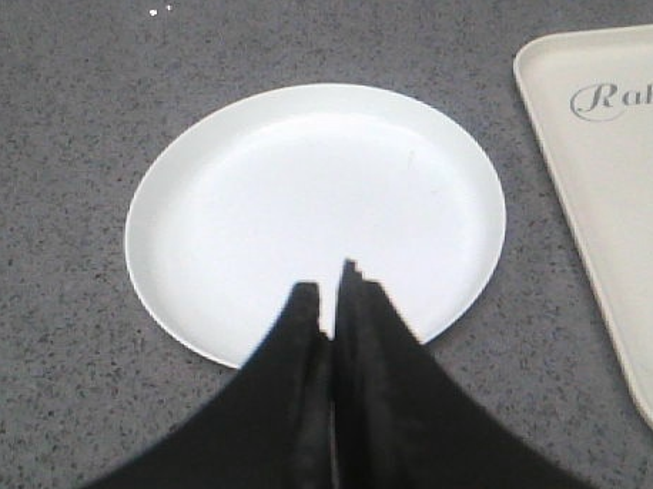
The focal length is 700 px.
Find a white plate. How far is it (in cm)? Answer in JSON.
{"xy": [297, 181], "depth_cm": 38.3}
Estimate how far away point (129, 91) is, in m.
0.451
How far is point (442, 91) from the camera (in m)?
0.427
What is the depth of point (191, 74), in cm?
45.9
